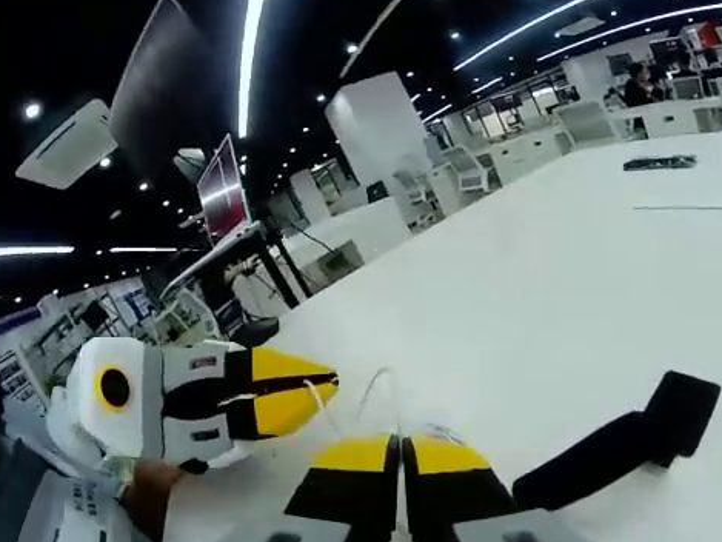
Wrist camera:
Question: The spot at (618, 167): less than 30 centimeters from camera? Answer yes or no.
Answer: No

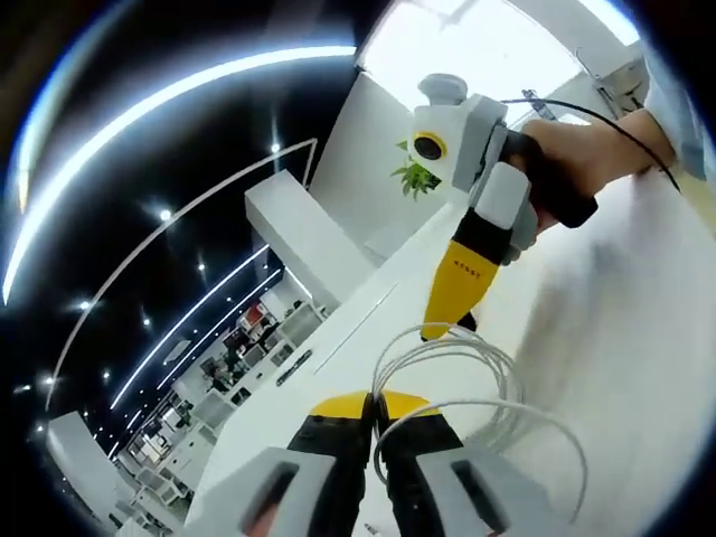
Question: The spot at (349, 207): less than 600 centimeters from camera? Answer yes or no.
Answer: Yes

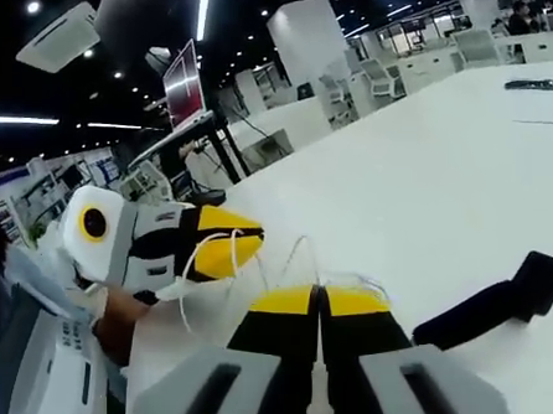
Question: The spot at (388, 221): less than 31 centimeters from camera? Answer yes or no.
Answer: Yes

